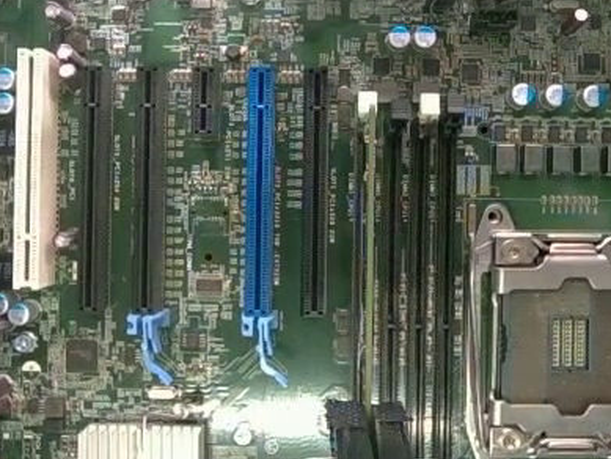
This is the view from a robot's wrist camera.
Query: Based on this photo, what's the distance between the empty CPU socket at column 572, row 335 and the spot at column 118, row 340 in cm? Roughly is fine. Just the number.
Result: 17
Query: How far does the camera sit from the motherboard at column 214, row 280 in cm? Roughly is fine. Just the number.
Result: 24
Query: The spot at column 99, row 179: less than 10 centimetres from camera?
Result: no
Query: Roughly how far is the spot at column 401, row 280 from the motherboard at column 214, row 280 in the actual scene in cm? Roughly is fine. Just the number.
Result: 7
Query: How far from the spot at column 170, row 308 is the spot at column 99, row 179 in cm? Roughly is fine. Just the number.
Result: 6
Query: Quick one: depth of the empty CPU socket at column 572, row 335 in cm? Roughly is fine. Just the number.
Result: 23
